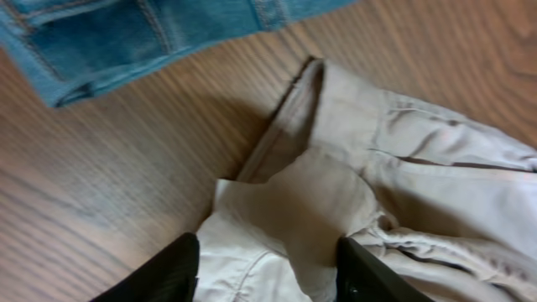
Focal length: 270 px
How far apart are the fingertips and the beige cloth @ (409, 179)?
Options: 11.8 cm | 6.2 cm | 3.2 cm

11.8 cm

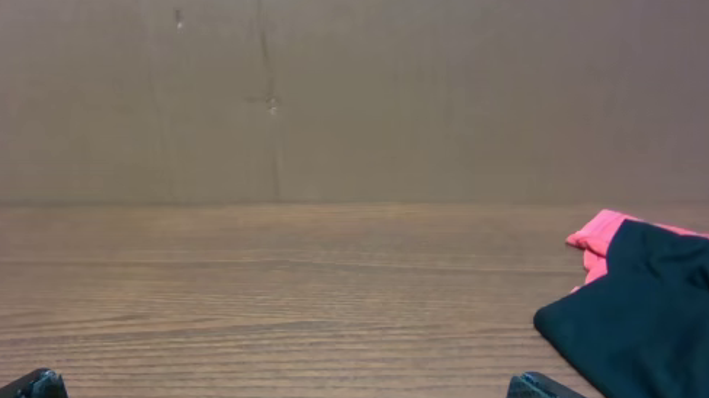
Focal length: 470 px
How far apart are the fingertips and the black garment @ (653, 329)?
Options: 36.6 cm | 54.6 cm

36.6 cm

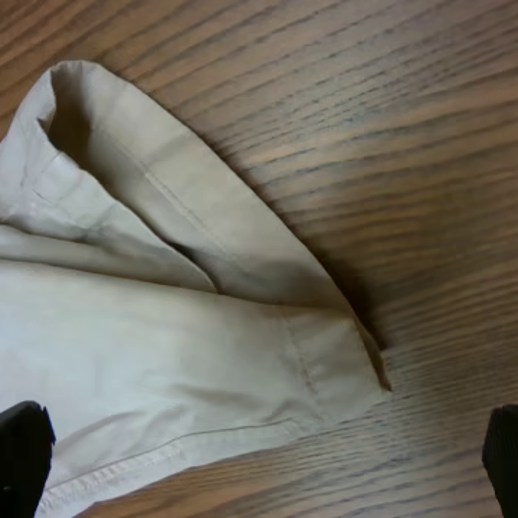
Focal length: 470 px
How far apart are the fingertips and the beige cloth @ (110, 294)?
Options: 21.8 cm | 14.6 cm

14.6 cm

